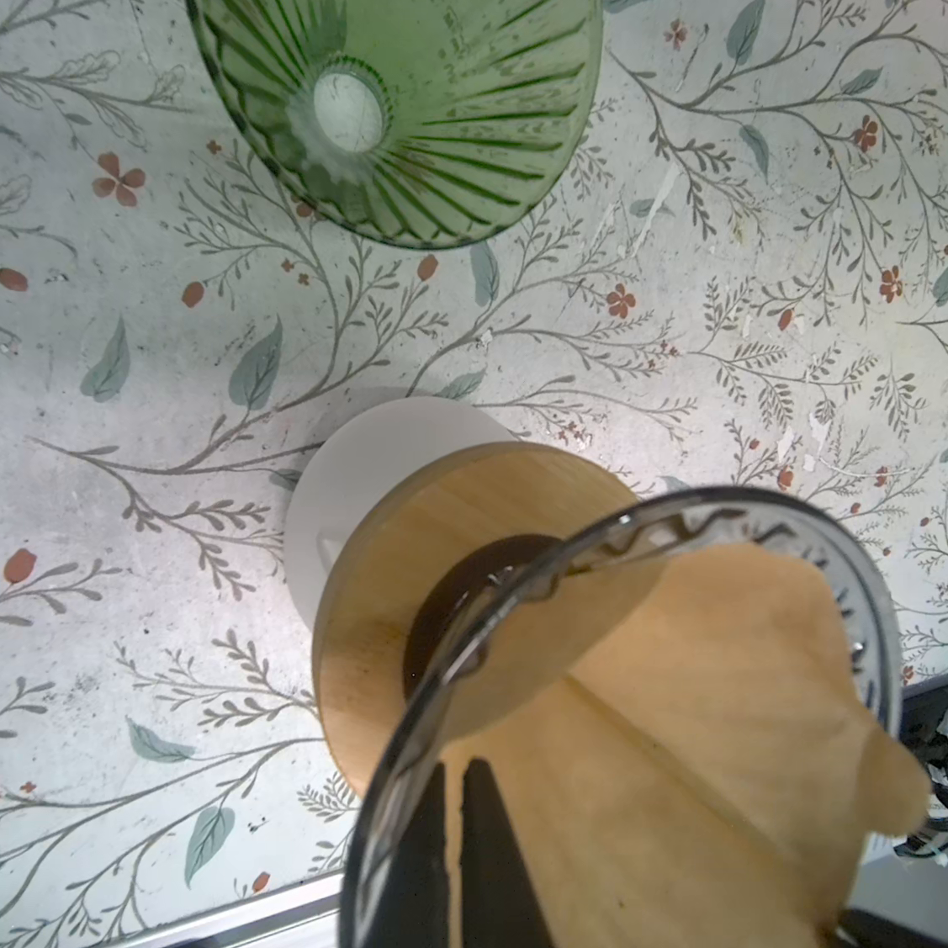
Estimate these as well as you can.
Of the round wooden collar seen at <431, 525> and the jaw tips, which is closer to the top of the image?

The round wooden collar seen at <431, 525>.

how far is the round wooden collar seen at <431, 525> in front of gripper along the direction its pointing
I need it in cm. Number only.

5.0

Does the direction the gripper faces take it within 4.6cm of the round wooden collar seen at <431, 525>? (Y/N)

Y.

